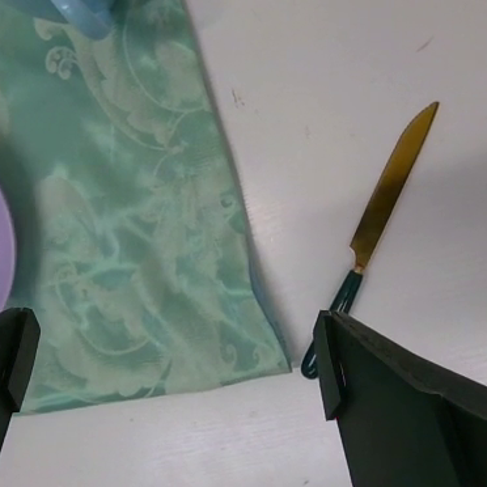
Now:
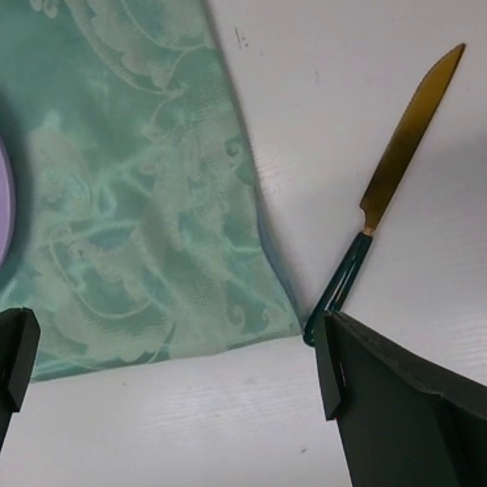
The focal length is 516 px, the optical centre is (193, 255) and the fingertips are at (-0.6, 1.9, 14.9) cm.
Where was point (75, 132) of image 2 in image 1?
[82, 182]
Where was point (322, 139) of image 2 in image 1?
[311, 189]
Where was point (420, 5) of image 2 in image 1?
[396, 69]
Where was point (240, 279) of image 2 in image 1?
[232, 320]
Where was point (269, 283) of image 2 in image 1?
[259, 324]
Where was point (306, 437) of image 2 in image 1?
[308, 470]
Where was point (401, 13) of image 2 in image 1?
[379, 76]
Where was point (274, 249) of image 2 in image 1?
[264, 292]
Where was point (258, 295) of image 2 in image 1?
[249, 335]
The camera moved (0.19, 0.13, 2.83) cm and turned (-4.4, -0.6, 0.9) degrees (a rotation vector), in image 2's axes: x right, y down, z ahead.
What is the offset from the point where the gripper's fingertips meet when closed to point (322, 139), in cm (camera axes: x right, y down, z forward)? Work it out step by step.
Same point in image 1: (311, 189)
Lens distortion: too large to triangulate
Depth by eye ≈ 31.4 cm
Right of the camera = (x - centre x) * depth / focal length = (322 - 193) * 31.4 / 516 = 7.8 cm
Down from the camera = (y - centre y) * depth / focal length = (139 - 255) * 31.4 / 516 = -7.1 cm
From the fingertips = (right, down, depth) - fingertips = (7.8, -7.1, 31.4) - (-0.6, 1.9, 14.9) = (8.4, -9.0, 16.5) cm
Between the fingers? no
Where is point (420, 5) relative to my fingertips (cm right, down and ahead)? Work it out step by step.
Same point in image 1: (396, 69)
Lens distortion: too large to triangulate
Depth by eye ≈ 28.3 cm
Right of the camera ≈ 12.6 cm
Down from the camera ≈ -13.9 cm
From the fingertips = (right, down, depth) - fingertips = (12.6, -13.9, 28.3) - (-0.6, 1.9, 14.9) = (13.2, -15.8, 13.4) cm
Between the fingers? no
